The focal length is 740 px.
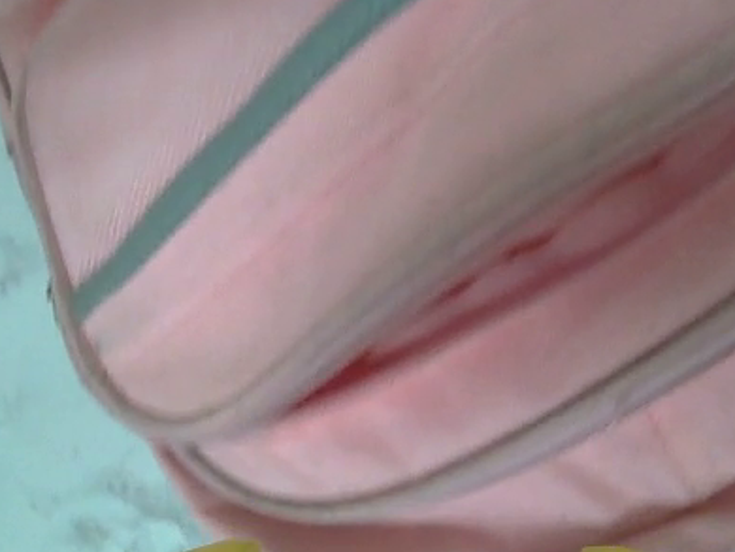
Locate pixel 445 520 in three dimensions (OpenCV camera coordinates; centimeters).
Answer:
(2.0, 6.3, 18.8)

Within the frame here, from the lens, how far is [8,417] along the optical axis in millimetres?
427

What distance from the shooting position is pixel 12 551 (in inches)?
16.43

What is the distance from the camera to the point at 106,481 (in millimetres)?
378

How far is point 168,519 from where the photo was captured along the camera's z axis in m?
0.35

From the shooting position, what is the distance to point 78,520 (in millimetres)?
389

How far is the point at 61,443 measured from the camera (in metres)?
0.40

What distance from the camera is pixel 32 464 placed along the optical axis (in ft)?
1.35

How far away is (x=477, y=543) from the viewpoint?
0.604ft

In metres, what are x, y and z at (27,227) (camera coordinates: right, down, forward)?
(-0.191, -0.027, 0.427)

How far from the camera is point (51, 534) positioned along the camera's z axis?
399mm
